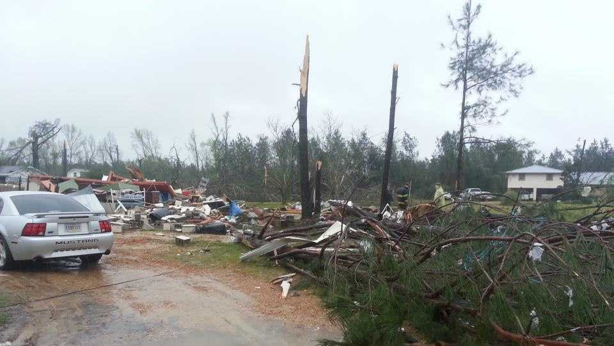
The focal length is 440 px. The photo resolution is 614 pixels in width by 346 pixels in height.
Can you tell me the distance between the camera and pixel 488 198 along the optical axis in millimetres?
5676

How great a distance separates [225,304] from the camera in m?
6.06

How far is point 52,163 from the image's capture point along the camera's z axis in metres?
66.2

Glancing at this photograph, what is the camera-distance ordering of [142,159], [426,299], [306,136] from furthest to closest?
[142,159] > [306,136] > [426,299]

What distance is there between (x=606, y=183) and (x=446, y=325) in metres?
3.62

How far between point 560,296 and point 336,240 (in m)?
4.09

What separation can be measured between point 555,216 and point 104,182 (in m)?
23.7

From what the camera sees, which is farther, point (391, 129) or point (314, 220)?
point (391, 129)

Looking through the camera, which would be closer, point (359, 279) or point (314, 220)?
point (359, 279)

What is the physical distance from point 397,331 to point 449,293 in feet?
2.10

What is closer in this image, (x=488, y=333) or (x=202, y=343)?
(x=488, y=333)

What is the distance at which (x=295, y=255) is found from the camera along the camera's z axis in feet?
26.2

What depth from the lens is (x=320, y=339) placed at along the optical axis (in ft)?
15.6

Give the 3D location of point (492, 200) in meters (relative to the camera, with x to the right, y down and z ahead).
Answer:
(2.50, 0.37, 5.89)

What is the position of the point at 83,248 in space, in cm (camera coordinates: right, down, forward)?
(-378, 127, 741)

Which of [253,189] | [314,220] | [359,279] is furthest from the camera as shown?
[253,189]

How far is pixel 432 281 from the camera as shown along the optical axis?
4.41 metres

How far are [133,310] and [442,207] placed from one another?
4.17 metres

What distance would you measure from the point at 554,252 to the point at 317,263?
14.8 ft

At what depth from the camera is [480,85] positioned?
21938 millimetres

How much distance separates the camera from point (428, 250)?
171 inches

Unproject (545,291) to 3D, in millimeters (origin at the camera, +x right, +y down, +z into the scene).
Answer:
(1750, 867, 3215)

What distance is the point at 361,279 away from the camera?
17.1ft
